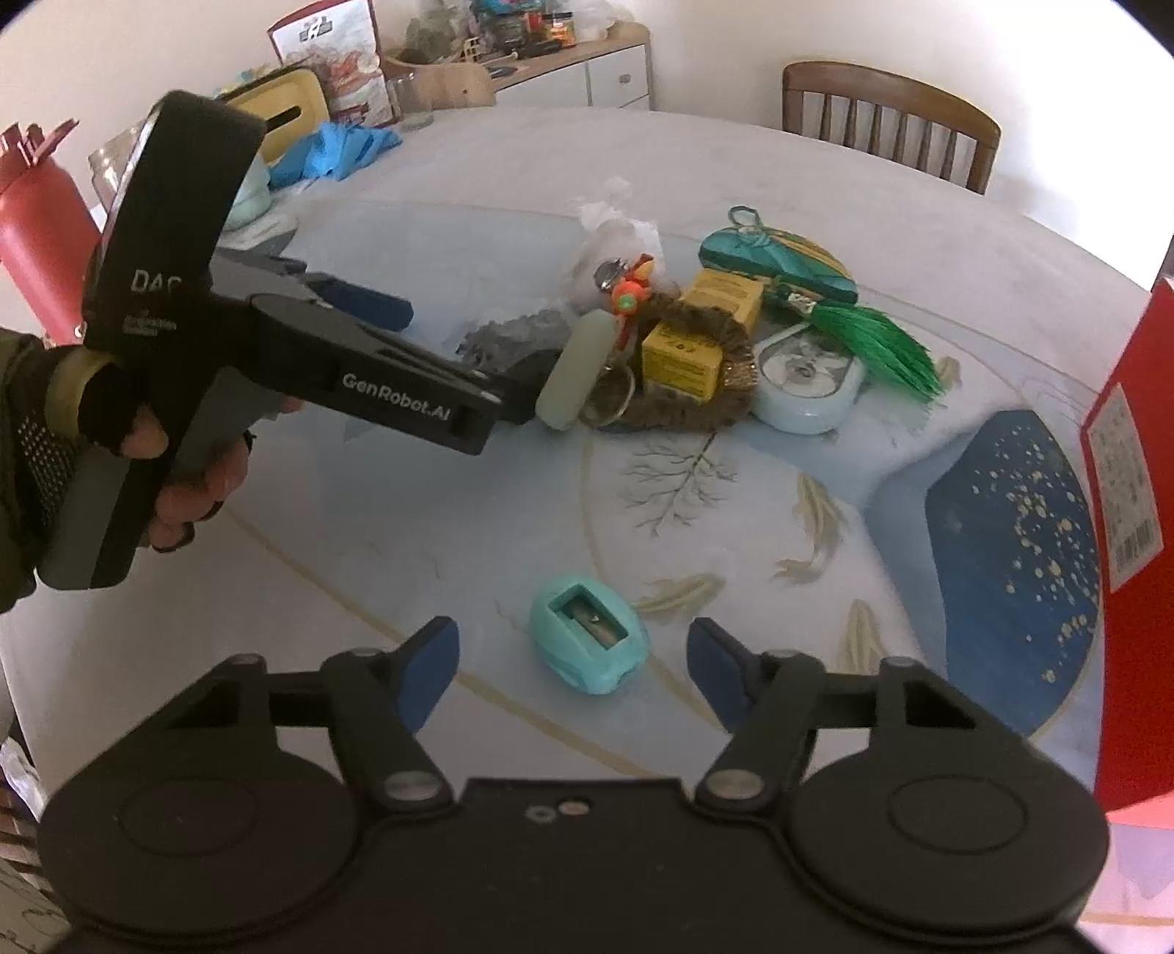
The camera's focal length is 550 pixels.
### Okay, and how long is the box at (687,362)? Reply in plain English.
About 3.3 cm.

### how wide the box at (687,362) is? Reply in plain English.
It's about 2.3 cm across.

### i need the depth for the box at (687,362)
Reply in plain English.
Approximately 20.7 cm.

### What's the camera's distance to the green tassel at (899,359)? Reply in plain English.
22.6 cm or so.

